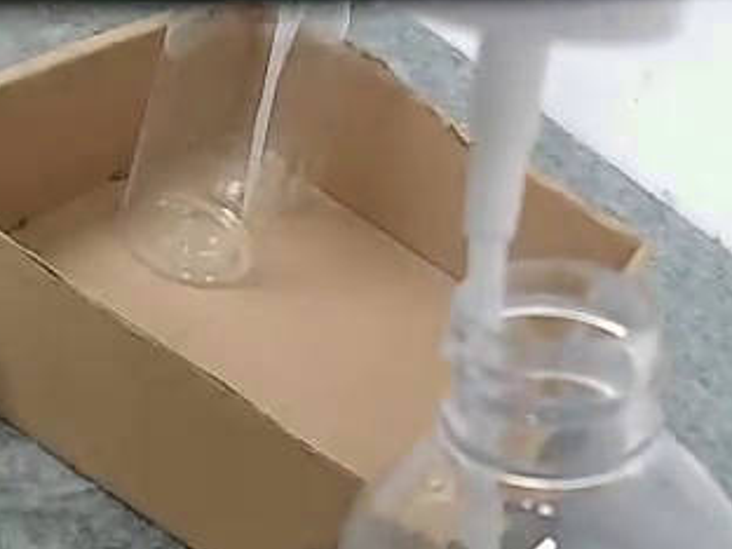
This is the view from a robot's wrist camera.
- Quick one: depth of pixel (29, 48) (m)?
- About 0.372 metres.
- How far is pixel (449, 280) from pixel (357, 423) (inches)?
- They're about 3.2 inches apart.
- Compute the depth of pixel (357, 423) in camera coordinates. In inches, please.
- That's 11.7 inches.
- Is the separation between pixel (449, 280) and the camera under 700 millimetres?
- Yes.
